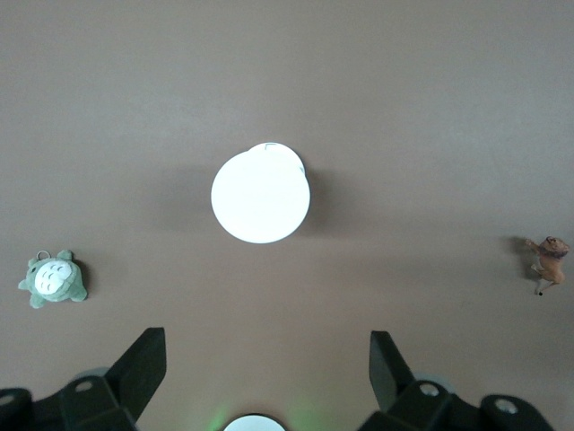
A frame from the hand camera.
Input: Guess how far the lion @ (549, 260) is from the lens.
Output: 59.4 cm
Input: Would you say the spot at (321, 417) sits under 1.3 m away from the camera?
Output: yes
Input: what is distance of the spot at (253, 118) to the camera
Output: 61.0 cm
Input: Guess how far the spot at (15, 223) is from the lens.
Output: 64.7 cm
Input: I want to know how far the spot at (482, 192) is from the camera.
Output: 62.4 cm
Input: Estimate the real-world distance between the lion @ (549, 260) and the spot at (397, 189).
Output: 28.5 cm
